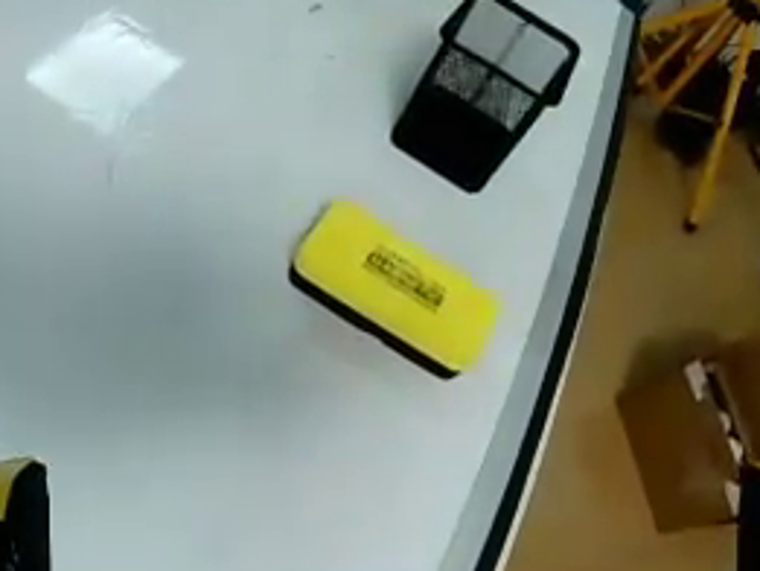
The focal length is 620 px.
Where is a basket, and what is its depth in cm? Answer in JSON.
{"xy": [499, 71], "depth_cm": 33.4}
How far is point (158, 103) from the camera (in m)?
0.363
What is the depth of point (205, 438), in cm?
26.7
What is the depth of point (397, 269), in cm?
32.4
